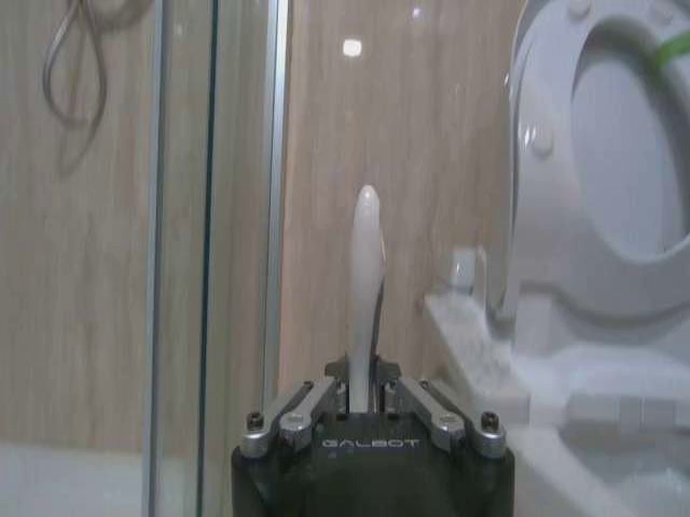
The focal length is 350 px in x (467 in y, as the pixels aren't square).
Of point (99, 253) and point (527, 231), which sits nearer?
point (527, 231)

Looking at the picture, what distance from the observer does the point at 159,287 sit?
1.425 ft

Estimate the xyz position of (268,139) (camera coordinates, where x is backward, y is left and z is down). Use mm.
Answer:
(-862, 194, -224)

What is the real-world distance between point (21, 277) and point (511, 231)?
3.688 feet

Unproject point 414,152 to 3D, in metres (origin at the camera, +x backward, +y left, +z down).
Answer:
(-0.891, -0.168, -0.208)

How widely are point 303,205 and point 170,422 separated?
0.530 meters

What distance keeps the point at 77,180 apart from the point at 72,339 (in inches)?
11.92

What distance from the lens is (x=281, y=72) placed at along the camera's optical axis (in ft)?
2.876

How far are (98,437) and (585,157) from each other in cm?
118.9

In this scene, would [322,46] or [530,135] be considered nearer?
[530,135]

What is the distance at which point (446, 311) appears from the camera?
59.0cm

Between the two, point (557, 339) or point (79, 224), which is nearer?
point (557, 339)

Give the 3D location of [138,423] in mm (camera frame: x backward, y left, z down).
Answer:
(-887, 531, 309)

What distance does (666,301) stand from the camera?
0.537m

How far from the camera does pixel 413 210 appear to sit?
88.7 centimetres

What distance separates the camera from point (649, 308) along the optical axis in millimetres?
539

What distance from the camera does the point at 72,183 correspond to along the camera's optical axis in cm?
87.7

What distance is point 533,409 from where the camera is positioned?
488mm

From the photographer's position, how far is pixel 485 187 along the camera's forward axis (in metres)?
0.881

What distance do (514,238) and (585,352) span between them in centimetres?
19.0

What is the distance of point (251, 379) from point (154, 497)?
0.490 meters
